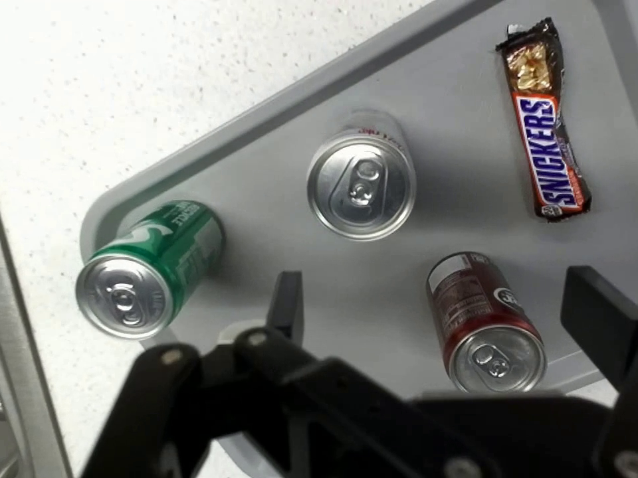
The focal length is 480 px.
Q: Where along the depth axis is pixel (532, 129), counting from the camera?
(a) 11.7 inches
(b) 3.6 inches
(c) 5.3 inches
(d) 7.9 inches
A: a
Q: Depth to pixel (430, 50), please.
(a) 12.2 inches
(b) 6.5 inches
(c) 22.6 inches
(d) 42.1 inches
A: a
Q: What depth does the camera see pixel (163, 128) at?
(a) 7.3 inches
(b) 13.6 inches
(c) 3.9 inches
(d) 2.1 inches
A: b
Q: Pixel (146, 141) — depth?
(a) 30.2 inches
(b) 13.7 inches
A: b
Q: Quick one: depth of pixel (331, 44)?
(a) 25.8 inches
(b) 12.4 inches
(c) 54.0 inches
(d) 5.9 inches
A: b
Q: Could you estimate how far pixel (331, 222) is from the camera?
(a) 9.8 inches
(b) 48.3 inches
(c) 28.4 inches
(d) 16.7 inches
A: a
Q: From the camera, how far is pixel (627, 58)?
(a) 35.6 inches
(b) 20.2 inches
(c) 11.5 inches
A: c
